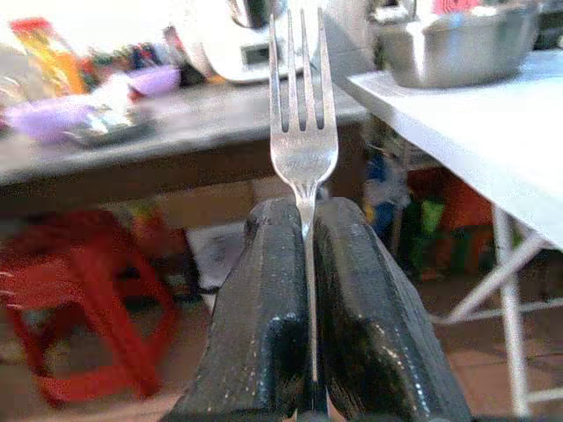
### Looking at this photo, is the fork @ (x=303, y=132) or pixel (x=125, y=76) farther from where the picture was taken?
Probably pixel (x=125, y=76).

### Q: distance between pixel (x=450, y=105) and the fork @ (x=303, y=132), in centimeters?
They're about 51.5 cm apart.

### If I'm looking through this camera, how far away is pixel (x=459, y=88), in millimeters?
Its depth is about 610 mm.

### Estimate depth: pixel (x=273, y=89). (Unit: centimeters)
13.9 cm or so.

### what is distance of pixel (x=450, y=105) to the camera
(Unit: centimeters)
It's 55.1 cm away.

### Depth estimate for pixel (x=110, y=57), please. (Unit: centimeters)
I'd say 101.5 cm.

